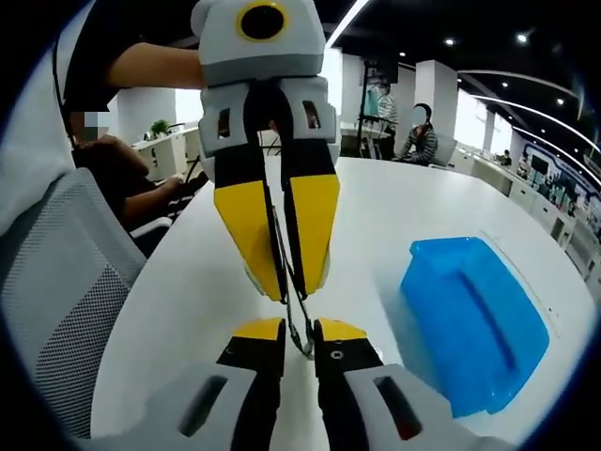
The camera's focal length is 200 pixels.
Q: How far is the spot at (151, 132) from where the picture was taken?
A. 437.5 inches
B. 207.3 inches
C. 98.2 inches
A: C
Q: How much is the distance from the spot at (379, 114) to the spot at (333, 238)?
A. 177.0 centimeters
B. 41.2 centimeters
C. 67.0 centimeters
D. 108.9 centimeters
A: A
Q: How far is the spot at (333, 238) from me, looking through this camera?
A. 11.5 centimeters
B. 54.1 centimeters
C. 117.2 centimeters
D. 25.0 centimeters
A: D
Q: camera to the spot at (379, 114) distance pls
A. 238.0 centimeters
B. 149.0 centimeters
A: B
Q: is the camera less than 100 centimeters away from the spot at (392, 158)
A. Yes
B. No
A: B
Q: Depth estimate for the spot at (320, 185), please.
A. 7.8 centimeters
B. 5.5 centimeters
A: A
